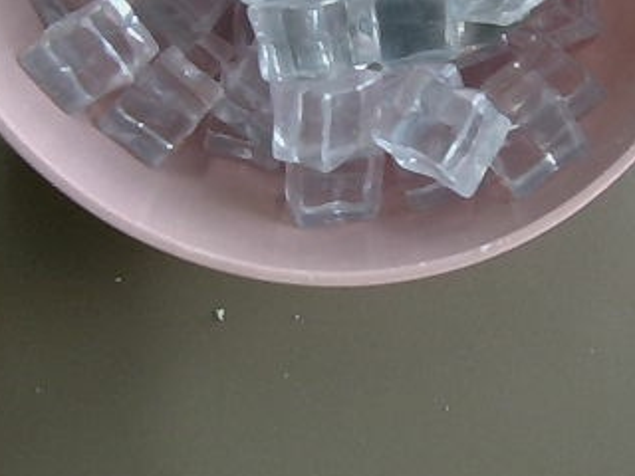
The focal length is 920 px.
How far does the camera sit from the spot at pixel column 330, row 276? Use centimeters. Format: JSON

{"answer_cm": 21.8}

So how far away from us is the spot at pixel column 300, row 274 in this picture? Use centimeters. Format: JSON

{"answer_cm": 21.8}

When you look at this photo, can you tell me which of the two, the spot at pixel column 46, row 296 or the spot at pixel column 217, row 52, is positioned farther away from the camera that took it? Format: JSON

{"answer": "spot at pixel column 46, row 296"}

What depth does the camera see the spot at pixel column 487, row 266 at? Use centimeters. Format: JSON

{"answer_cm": 31.6}

Where along the depth axis is the spot at pixel column 634, row 371, counting from the camera? Use centimeters. Format: JSON

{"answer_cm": 32.0}

How far from the spot at pixel column 300, row 274 is the spot at pixel column 634, row 371? Use centimeters. Format: JSON

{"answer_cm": 15.9}

Tell me the distance from the camera to the spot at pixel column 370, row 431. Use centimeters. Format: JSON

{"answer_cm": 32.0}

how far between the spot at pixel column 370, row 431 and the spot at pixel column 46, row 296
Use centimeters. Format: JSON

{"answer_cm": 11.7}

